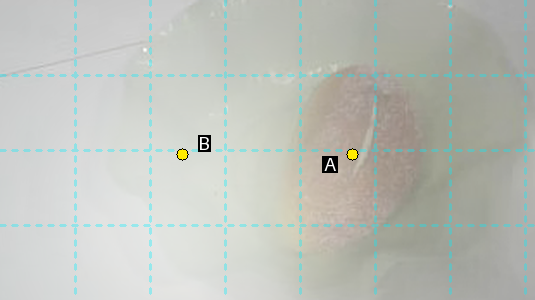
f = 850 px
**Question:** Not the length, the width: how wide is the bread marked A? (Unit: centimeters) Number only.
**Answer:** 6.7

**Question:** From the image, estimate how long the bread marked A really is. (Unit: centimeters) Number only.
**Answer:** 10.2

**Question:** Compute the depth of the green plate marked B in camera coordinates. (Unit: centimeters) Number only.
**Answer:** 49.8

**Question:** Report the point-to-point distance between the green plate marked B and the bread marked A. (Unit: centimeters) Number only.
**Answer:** 11.2

